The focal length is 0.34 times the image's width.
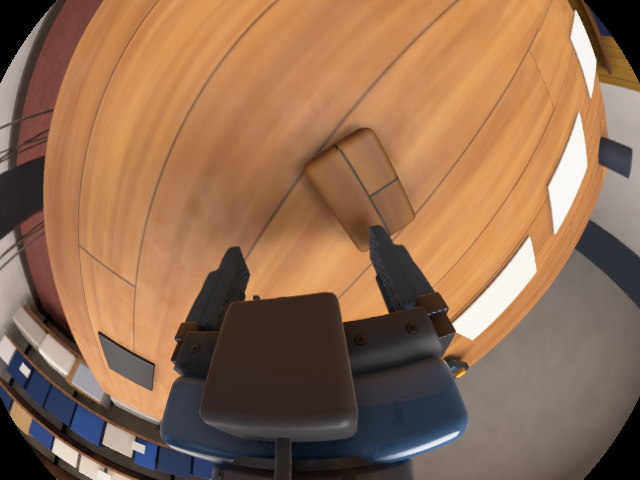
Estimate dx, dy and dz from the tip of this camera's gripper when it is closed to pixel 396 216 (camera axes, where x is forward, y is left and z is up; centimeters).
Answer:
(1.0, -7.3, 2.8)

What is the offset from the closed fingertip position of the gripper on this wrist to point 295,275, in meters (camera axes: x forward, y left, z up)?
(0.056, 0.014, -0.027)

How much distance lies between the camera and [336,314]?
49 millimetres

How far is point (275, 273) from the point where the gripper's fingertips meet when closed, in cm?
6.6

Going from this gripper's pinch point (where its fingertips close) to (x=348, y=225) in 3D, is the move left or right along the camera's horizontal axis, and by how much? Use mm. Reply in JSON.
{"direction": "right", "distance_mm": 33}

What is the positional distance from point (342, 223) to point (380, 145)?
0.217 ft

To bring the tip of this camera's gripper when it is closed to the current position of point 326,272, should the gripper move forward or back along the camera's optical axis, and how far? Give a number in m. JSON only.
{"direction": "forward", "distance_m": 0.059}

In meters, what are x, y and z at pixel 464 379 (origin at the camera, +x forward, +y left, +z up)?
(2.229, -2.173, -2.098)

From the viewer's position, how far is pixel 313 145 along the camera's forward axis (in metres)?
0.156

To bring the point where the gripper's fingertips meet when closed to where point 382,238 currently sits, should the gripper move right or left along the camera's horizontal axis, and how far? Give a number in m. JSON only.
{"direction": "right", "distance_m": 0.050}

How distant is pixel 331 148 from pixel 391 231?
0.084 metres

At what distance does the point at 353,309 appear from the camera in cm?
25.0

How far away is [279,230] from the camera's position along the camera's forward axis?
18.8 cm

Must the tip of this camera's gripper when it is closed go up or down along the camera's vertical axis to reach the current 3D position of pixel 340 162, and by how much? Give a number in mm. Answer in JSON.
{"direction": "up", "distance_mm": 63}

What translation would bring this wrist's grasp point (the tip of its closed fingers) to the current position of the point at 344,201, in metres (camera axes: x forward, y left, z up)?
(-0.002, -0.029, 0.037)

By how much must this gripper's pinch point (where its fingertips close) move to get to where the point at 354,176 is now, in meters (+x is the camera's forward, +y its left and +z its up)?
(-0.010, -0.035, 0.054)

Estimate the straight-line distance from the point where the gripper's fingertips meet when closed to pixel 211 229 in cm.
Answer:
9.2

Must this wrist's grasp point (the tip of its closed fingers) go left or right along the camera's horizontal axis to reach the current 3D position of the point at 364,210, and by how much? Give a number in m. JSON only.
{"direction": "right", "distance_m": 0.045}

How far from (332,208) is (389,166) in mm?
54

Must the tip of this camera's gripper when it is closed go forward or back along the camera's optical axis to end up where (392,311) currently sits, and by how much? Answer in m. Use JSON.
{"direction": "back", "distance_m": 0.048}
